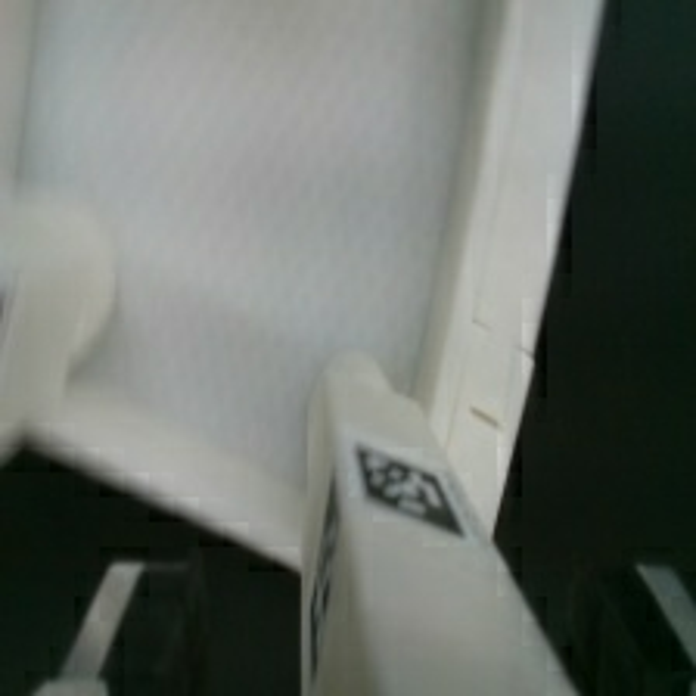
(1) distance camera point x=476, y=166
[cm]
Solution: 16.1 cm
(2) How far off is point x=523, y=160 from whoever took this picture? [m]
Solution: 0.153 m
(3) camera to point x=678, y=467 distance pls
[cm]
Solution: 20.1 cm
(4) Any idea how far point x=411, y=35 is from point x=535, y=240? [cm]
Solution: 5.8 cm
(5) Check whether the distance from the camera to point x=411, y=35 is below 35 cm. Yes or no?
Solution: Yes
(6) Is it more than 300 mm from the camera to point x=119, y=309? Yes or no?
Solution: No
